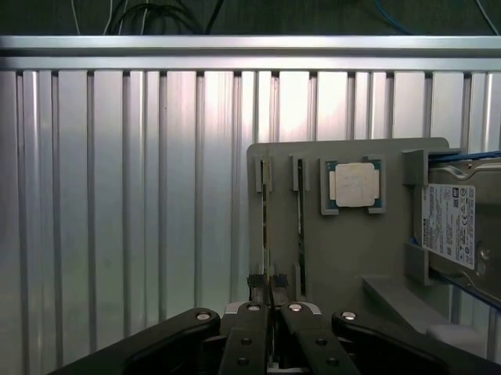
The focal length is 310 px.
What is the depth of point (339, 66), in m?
0.320
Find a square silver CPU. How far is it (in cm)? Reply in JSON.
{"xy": [351, 184], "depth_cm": 30.1}
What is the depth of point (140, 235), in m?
0.335
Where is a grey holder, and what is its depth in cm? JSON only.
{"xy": [345, 265], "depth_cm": 31.8}
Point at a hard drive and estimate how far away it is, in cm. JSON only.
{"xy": [462, 226], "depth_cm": 23.2}
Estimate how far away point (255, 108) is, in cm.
32.6
